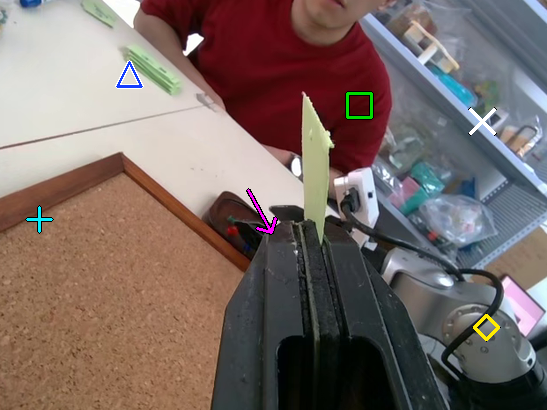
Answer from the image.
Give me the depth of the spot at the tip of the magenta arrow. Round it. About 8 centimetres from the camera.
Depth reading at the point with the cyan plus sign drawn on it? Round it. 20 centimetres, roughly.
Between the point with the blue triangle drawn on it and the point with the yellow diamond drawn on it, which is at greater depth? It's the point with the blue triangle drawn on it.
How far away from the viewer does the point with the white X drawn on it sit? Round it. 134 centimetres, roughly.
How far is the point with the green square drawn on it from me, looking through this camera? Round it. 77 centimetres, roughly.
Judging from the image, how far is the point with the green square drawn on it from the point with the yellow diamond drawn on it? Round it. ~59 centimetres
